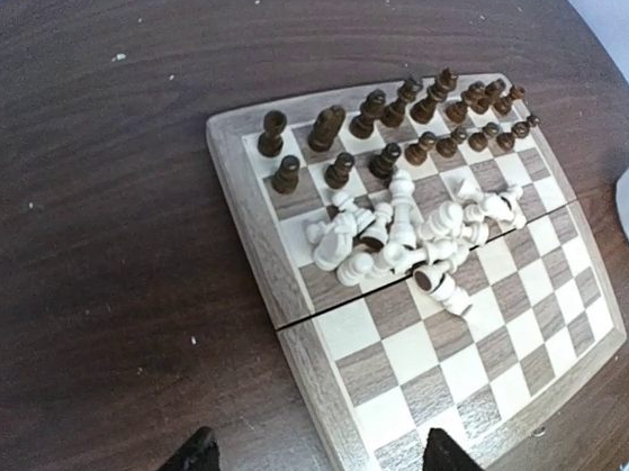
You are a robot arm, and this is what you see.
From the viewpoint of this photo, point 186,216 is 0.24 m away.
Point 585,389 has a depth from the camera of 0.26 m.
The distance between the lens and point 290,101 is 0.25 m.
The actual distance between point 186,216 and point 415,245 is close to 0.15 m.
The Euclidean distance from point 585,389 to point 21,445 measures 0.45 m.
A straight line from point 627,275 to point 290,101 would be 0.39 m long.
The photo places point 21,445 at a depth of 0.17 m.
